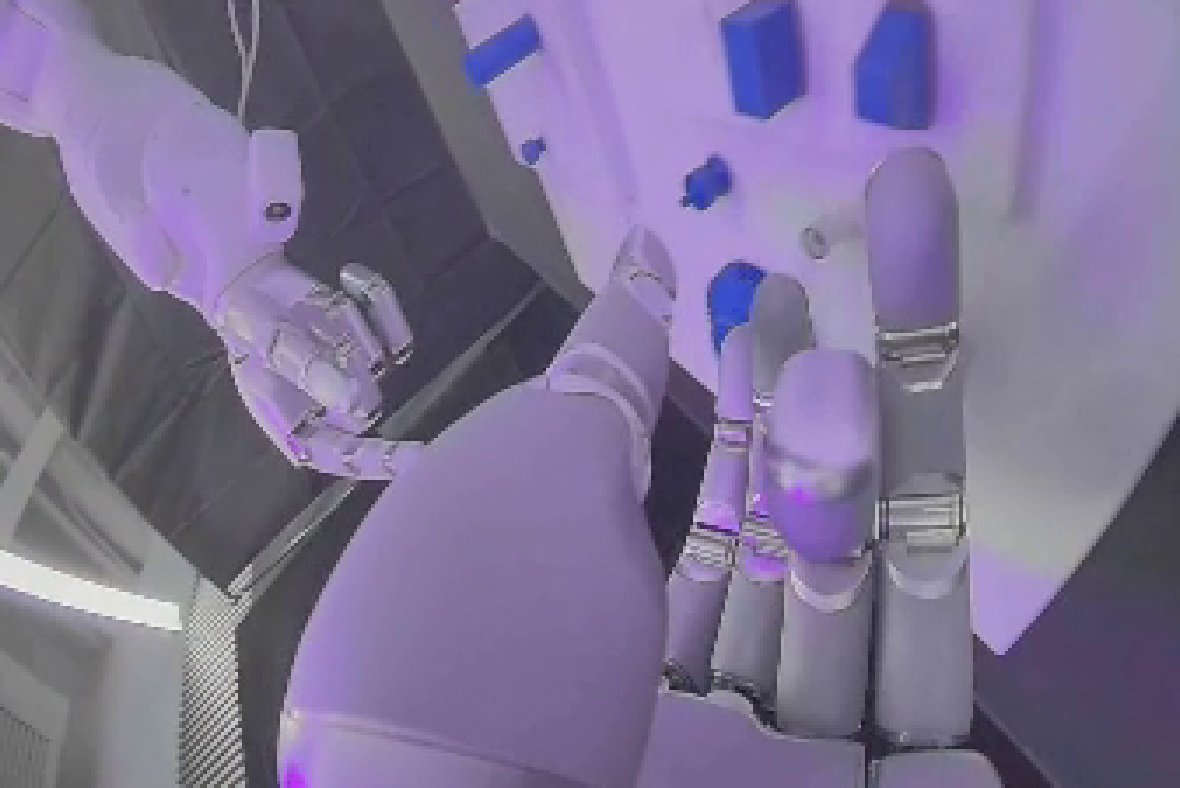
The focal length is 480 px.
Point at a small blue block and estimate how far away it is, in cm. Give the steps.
Pixel: (761, 40)
Edges: (756, 0), (772, 114)
Apparent size = √((772 − 756)² + (114 − 0)²) = 115 px
Real size ≈ 2.5 cm
Depth = focal length × real size ÷ apparent size = 480 × 2.5 ÷ 115 = 10.4 cm
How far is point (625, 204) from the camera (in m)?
0.280
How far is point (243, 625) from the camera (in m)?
1.149
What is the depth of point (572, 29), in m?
0.192
